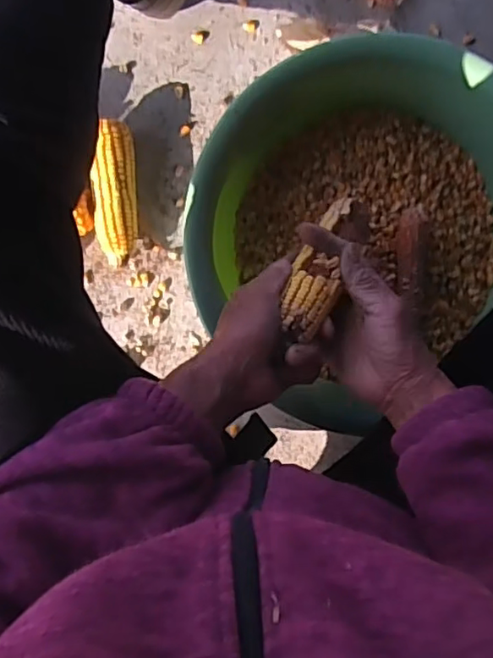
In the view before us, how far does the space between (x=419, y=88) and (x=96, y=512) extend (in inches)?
18.93

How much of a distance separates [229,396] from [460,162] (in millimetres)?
375

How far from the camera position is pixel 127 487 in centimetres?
33.8

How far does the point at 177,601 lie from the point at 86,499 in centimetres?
12.6

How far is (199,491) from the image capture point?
34.9cm

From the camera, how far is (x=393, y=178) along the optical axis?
57.9 cm

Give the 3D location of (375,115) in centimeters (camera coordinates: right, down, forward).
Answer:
(13.2, -21.7, 59.1)

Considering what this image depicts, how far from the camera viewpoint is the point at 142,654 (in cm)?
19.7

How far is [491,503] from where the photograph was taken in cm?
35.1

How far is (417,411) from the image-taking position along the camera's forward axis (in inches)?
16.31

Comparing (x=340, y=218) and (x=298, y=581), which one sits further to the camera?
(x=340, y=218)

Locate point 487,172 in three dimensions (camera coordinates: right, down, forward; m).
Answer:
(0.247, -0.160, 0.590)

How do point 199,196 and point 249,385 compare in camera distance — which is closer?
point 249,385

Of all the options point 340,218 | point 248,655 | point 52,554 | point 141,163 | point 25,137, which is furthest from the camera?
point 141,163

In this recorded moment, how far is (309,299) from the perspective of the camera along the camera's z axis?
1.445 ft

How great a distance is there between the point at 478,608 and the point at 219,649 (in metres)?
0.09

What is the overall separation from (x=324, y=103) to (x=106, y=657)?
51.4cm

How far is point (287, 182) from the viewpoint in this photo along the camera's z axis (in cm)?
59.4

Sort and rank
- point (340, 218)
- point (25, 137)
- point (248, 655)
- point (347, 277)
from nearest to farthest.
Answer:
point (248, 655) < point (25, 137) < point (347, 277) < point (340, 218)

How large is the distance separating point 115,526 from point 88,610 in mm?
116

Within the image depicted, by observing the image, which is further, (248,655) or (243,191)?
(243,191)

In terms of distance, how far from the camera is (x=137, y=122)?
0.65 meters

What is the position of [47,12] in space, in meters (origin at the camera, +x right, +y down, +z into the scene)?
(-0.146, -0.233, 0.441)
